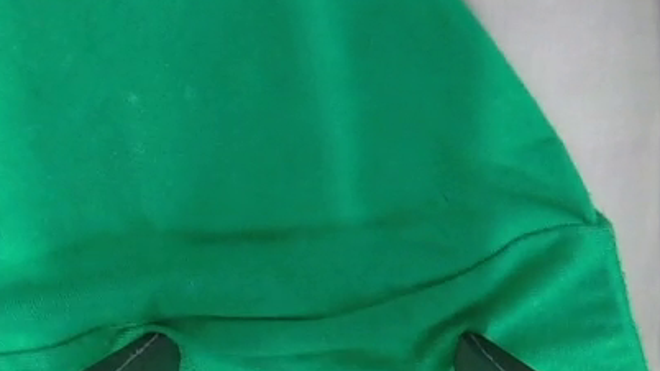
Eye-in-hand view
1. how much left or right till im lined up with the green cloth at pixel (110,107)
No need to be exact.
Left 4 cm.
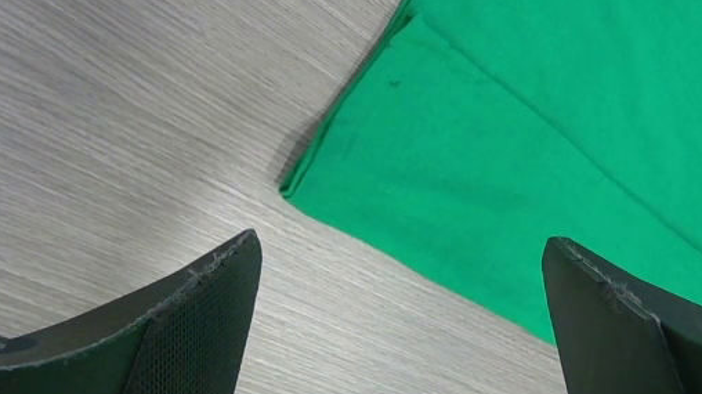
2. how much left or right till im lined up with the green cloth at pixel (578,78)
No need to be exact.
Right 11 cm.
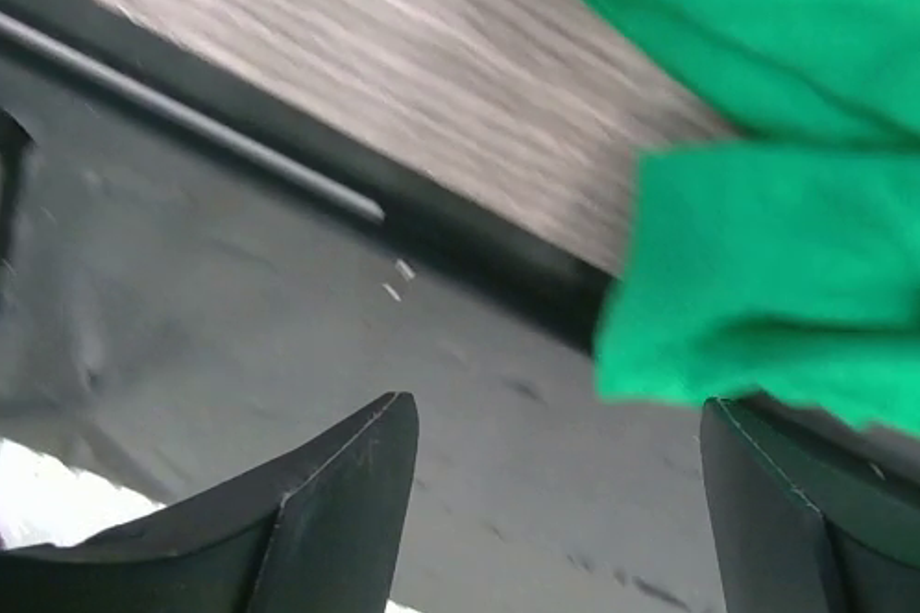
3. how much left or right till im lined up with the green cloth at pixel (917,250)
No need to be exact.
Right 7 cm.
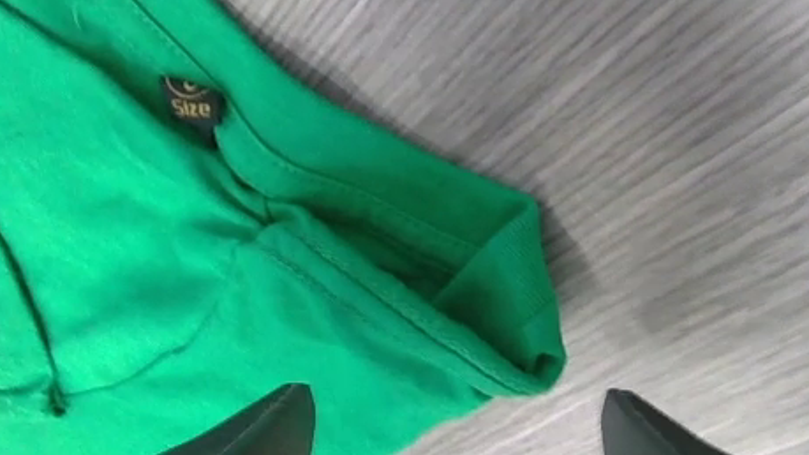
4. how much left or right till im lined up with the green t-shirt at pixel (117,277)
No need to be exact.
Left 10 cm.
